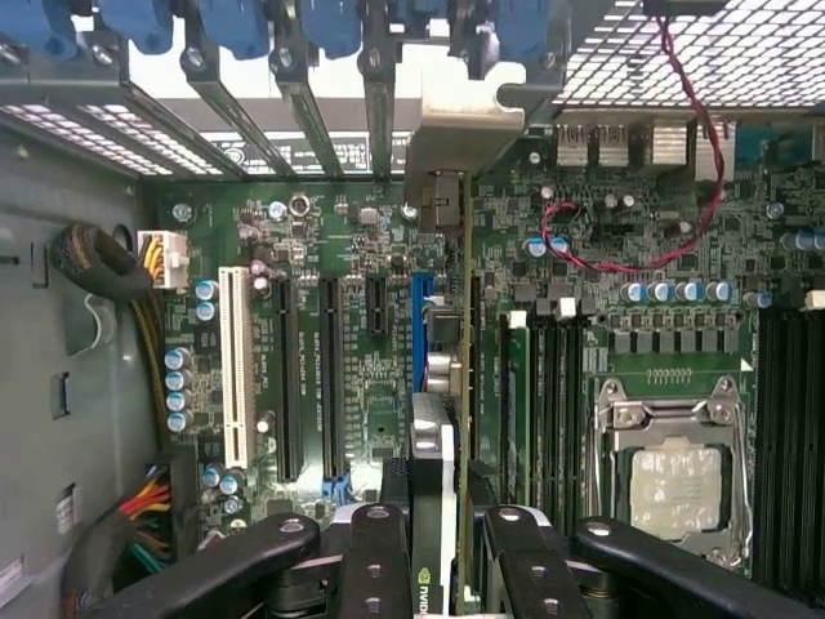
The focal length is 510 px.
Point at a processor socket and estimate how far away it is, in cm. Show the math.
Location: (673, 484)
Endpoints: (593, 475), (745, 471)
Span in pixels = √((745 - 593)² + (475 - 471)²) = 152 px
Physical span ≈ 7.4 cm
Distance = focal length × physical span / span in pixels = 510 × 7.4 / 152 = 24.8 cm
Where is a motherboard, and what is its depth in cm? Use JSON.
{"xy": [349, 258], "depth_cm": 22.7}
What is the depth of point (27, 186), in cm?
15.1
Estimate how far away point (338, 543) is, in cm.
9.9
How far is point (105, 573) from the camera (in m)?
0.168
